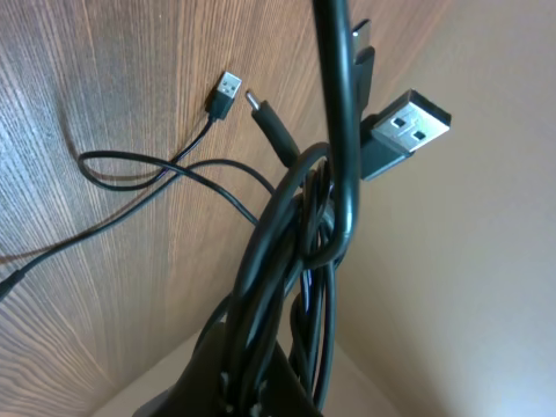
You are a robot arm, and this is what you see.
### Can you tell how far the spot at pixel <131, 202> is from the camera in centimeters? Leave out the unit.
26.8

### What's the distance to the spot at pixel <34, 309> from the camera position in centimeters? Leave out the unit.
28.0

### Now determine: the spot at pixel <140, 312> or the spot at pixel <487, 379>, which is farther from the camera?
spot at pixel <487, 379>

